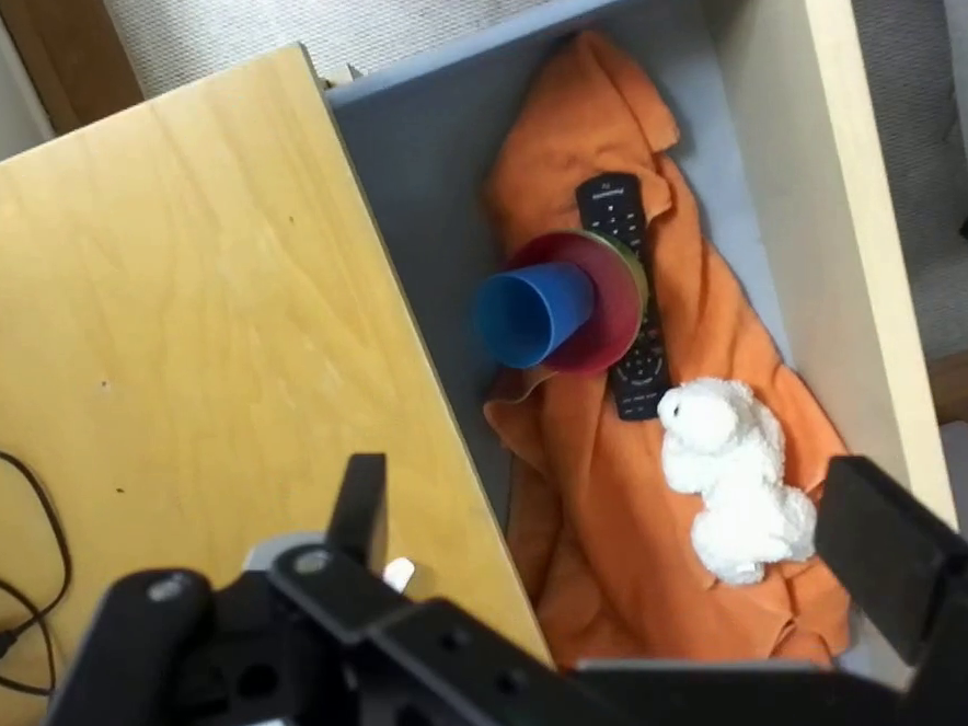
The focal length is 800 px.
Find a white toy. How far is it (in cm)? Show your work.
Pixel: (722, 445)
Edge pixels: (692, 381), (768, 562)
Apparent span = √((768 - 692)² + (562 - 381)²) = 196 px
Physical span ≈ 15.9 cm
Depth = focal length × physical span / apparent span = 800 × 15.9 / 196 = 64.9 cm
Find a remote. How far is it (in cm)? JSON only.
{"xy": [610, 193], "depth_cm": 65.0}
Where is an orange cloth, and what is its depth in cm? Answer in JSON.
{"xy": [630, 600], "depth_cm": 78.7}
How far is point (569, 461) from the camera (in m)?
0.73
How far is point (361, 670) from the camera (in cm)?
9.5
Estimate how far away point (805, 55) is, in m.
0.51
